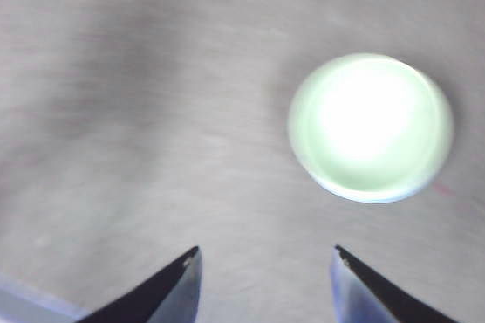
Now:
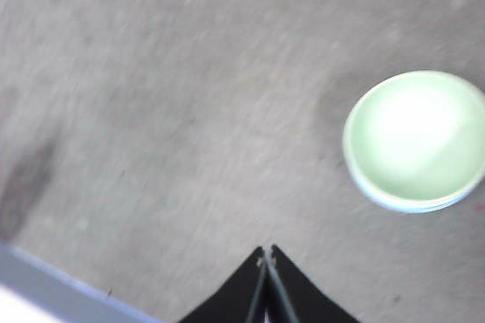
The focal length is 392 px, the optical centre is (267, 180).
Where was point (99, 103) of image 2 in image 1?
[46, 113]
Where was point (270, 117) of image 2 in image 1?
[226, 113]
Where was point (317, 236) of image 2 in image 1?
[283, 234]
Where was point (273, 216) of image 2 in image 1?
[237, 218]
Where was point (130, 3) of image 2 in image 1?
[68, 1]
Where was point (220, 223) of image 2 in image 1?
[183, 230]
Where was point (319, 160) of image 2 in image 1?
[280, 154]
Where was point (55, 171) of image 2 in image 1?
[6, 190]
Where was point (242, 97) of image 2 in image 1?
[195, 94]
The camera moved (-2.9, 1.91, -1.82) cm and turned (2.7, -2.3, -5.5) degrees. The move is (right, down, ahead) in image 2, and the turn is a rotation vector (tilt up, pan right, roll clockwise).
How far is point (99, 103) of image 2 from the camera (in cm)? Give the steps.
In image 1: (46, 113)
Lens distortion: small
Without the rotation = (46, 113) rotated by (-2.7, 2.3, 5.5) degrees = (74, 114)
Disparity in x = 74 - 99 = -25 px
Pixels from centre = 74 - 267 = -193 px
Depth = (focal length · move right - pixels from centre · move ahead) / disparity = (392 · (-2.9) - (-193) · (-1.82)) / (-25) = (-1136.8 - 351.26) / (-25) = -1488.06 / (-25) = 59.5 cm
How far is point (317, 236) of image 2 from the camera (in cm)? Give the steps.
In image 1: (283, 234)
Lens distortion: small
Without the rotation = (283, 234) rotated by (-2.7, 2.3, 5.5) degrees = (293, 255)
Disparity in x = 293 - 317 = -24 px
Pixels from centre = 293 - 267 = 26 px
Depth = (focal length · move right - pixels from centre · move ahead) / disparity = (392 · (-2.9) - 26 · (-1.82)) / (-24) = (-1136.8 - (-47.32)) / (-24) = -1089.48 / (-24) = 45.4 cm
